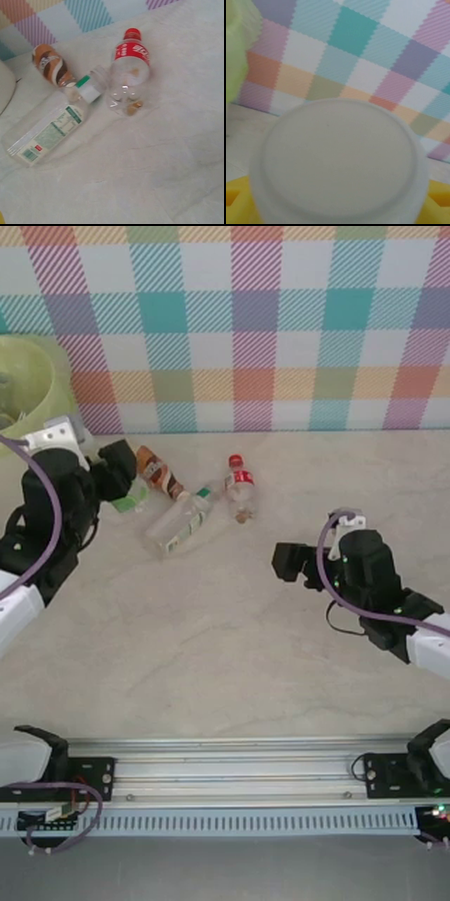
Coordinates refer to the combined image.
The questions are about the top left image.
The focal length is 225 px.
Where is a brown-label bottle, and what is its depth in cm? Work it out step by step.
Location: (50, 62)
Edge pixels: (43, 75), (62, 59)
Size in pixels = sqrt((62 - 43)**2 + (75 - 59)**2) = 25 px
Real size ~ 4.9 cm
Depth = focal length * real size / size in pixels = 225 * 4.9 / 25 = 44.1 cm
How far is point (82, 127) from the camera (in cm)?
38.2
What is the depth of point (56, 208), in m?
0.324
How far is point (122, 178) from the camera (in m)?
0.298
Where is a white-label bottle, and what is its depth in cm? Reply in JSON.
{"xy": [46, 134], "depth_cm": 34.4}
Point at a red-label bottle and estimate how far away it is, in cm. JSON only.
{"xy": [129, 69], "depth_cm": 31.1}
